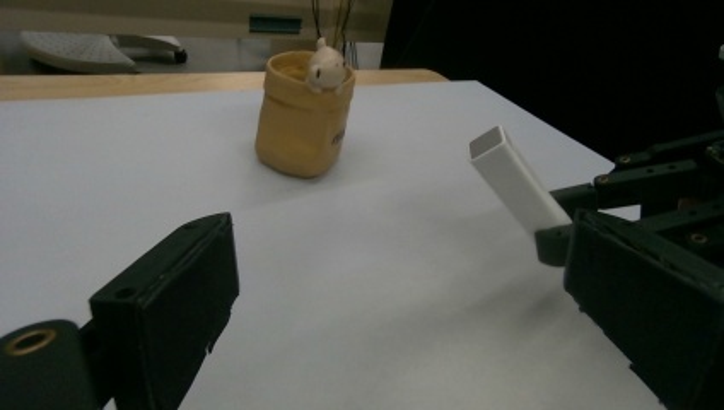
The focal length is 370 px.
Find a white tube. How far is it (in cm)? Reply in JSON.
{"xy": [496, 159], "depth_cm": 18.0}
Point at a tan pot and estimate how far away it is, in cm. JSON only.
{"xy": [303, 115], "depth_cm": 27.0}
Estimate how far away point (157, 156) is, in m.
0.285
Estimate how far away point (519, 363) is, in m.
0.213
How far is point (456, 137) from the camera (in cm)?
43.4
